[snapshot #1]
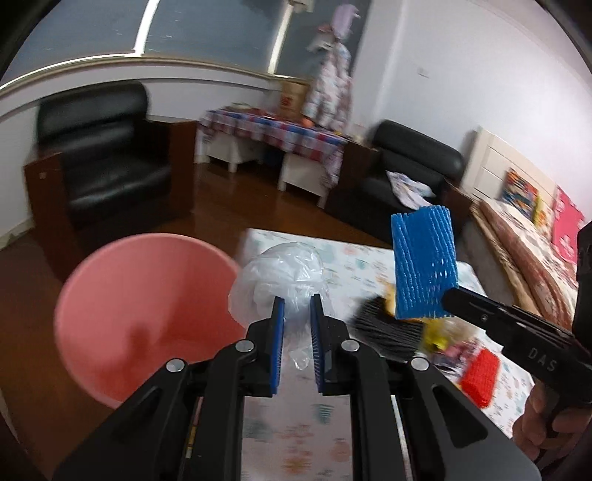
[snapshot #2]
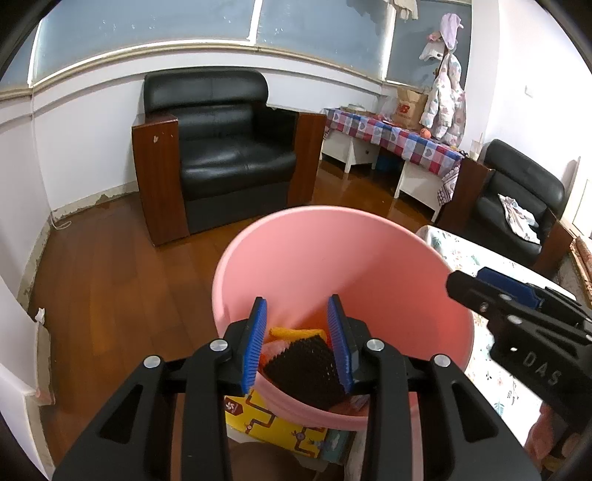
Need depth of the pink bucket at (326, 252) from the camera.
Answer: 0.28 metres from the camera.
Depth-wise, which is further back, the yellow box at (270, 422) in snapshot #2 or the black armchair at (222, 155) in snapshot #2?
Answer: I think the black armchair.
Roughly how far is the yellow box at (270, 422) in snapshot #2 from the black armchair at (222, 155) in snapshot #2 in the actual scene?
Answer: 0.96 metres or so.
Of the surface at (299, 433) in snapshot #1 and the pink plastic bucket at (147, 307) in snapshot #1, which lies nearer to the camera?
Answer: The surface at (299, 433) in snapshot #1 is closest.
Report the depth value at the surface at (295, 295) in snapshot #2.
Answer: 0.29 metres or so.
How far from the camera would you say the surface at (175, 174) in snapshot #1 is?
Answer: The camera is 1.00 metres from the surface at (175, 174) in snapshot #1.
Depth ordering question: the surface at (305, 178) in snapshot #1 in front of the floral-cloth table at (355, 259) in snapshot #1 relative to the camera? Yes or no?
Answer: No
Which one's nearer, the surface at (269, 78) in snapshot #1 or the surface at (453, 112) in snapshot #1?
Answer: That's the surface at (453, 112) in snapshot #1.
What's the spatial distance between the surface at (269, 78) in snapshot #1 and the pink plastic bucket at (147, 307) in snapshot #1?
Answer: About 2.61 metres, straight-line.
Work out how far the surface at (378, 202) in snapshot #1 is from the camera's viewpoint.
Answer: About 1.35 metres from the camera.
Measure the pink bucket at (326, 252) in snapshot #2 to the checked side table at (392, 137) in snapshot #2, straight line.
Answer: Just about 1.53 metres.
